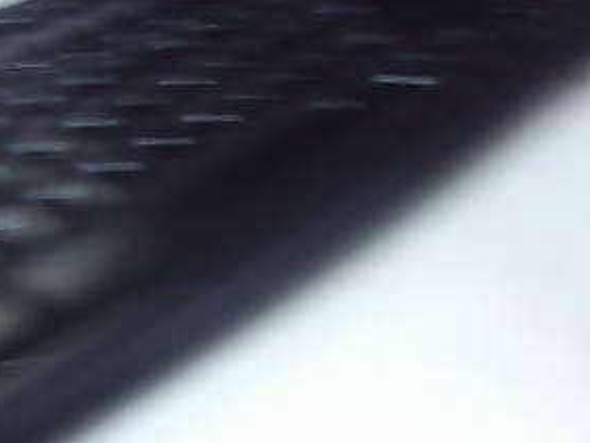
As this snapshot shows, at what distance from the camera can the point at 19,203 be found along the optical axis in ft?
0.744

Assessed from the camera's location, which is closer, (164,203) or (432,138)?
(164,203)

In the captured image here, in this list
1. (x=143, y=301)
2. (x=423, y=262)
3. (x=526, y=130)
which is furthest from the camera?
(x=526, y=130)

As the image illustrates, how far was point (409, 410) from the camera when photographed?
22.5 cm

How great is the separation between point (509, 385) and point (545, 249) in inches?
2.26

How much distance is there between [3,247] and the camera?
0.700 feet

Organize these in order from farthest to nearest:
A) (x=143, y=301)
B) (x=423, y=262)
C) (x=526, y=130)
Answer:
(x=526, y=130)
(x=423, y=262)
(x=143, y=301)

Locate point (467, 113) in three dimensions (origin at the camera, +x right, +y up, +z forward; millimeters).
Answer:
(54, 34, 308)

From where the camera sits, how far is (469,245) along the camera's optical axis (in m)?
0.278

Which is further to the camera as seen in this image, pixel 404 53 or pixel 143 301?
pixel 404 53

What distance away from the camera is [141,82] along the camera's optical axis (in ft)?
0.919

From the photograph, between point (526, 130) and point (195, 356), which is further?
point (526, 130)

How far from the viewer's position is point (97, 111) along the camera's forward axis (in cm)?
26.4

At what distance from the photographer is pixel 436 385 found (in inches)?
9.18

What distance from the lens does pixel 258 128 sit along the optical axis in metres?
0.269

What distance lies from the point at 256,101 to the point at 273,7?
0.066 m

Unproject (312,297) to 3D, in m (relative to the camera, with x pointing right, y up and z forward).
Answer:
(0.004, -0.020, 0.250)

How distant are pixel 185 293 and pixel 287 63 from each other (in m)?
0.110

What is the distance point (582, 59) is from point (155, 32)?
16.2 cm

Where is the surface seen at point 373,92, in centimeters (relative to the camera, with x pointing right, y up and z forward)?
(2.4, 4.0, 29.5)

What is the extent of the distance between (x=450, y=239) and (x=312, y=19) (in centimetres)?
9.8

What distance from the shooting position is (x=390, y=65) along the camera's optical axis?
1.021 feet
